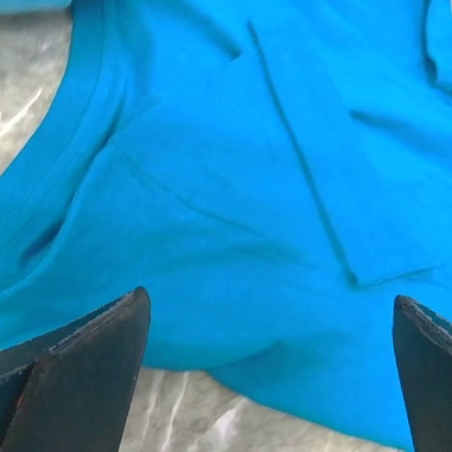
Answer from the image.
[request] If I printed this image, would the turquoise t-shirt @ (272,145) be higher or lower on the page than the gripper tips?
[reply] Higher.
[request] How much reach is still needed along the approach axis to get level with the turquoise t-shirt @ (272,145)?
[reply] 138 mm.
